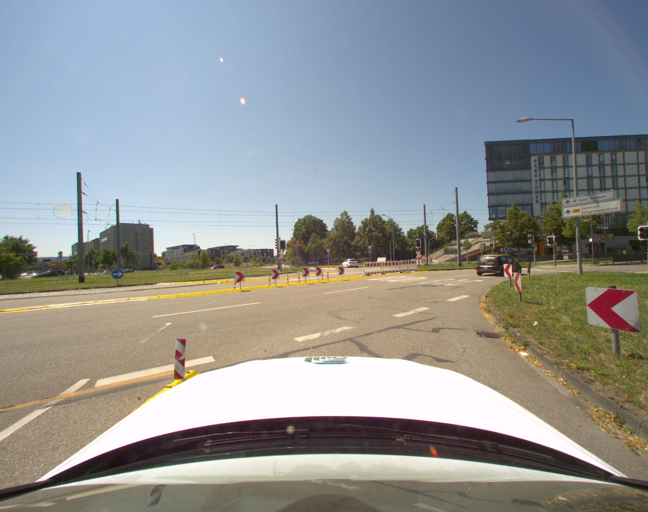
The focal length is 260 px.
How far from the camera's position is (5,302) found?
1079cm

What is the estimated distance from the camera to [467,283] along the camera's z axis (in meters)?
13.4

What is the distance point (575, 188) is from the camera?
63858 millimetres

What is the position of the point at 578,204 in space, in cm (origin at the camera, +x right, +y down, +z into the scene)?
(1545, -305, 1602)

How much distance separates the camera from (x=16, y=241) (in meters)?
70.2

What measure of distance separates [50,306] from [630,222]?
214ft

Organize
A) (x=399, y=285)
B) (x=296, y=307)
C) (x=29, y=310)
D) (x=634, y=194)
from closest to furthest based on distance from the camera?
(x=296, y=307), (x=29, y=310), (x=399, y=285), (x=634, y=194)

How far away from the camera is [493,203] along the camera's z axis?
2523 inches

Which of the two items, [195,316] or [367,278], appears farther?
[367,278]

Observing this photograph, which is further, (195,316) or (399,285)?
(399,285)

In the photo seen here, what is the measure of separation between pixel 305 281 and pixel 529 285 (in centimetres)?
1054

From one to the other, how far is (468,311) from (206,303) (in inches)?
310

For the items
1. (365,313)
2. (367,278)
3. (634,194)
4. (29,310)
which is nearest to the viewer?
(365,313)

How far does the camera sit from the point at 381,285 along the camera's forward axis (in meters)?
13.5

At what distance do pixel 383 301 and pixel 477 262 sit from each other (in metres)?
12.5

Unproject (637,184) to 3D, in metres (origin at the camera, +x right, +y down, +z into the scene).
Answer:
(75.92, -17.15, 63.95)

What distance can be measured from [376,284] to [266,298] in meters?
6.42

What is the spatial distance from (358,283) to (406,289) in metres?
3.39

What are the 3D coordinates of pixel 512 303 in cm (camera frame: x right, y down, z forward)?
(483, 119, 673)

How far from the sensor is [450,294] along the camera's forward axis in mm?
9771

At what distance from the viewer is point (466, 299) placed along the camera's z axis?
8.61 meters

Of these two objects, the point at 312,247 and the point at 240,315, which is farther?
the point at 312,247

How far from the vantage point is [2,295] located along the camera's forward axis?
41.9ft
